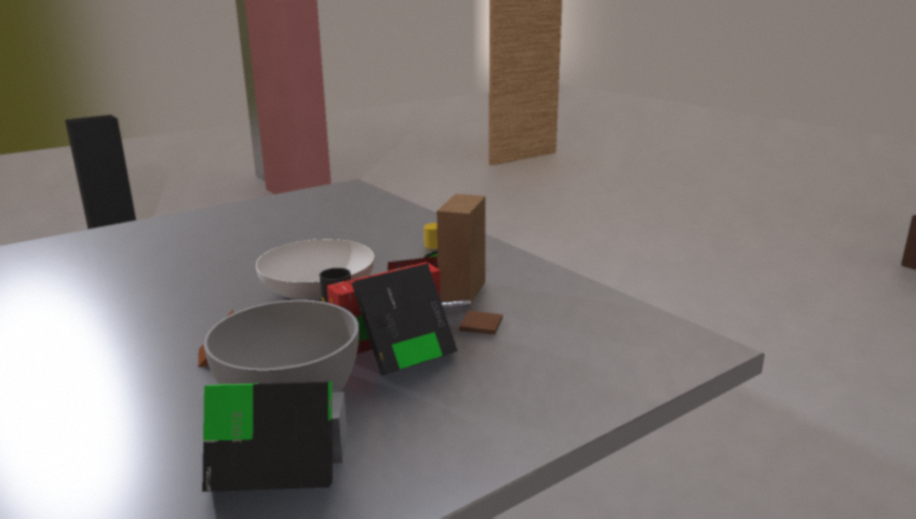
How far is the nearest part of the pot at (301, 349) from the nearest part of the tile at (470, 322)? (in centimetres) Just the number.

16.5

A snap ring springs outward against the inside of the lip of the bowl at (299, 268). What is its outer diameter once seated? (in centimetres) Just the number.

16.7

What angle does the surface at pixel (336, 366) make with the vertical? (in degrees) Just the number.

7

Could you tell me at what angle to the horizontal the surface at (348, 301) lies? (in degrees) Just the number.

90

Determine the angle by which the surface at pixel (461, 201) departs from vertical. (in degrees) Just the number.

90

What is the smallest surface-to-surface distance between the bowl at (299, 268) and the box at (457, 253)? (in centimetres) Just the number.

9.9

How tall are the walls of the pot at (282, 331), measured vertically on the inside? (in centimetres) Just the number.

7.2

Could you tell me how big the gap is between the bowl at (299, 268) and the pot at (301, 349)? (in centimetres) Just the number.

11.3

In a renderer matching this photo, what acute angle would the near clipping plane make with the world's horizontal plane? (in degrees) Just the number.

68

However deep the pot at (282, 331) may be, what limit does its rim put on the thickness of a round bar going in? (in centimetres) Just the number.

15.6

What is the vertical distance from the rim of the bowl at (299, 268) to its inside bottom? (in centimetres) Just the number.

4.3

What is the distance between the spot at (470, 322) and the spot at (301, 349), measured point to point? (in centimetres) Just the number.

22.1

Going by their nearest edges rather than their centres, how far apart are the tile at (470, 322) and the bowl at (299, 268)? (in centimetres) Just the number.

15.6

